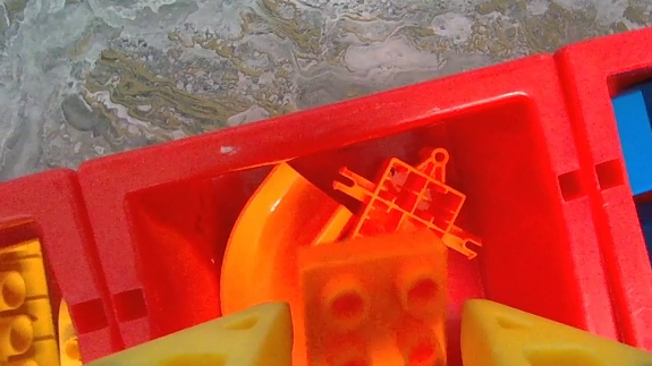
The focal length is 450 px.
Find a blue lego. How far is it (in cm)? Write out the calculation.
Location: (646, 176)
Endpoints: (624, 94), (649, 189)
Size in the image = √((649 − 624)² + (189 − 94)²) = 98 px
Actual size ≈ 3.1 cm
Distance = focal length × actual size / size in the image = 450 × 3.1 / 98 = 14.2 cm
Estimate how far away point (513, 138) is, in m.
0.13
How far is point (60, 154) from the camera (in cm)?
17.4
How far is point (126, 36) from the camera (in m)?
0.18
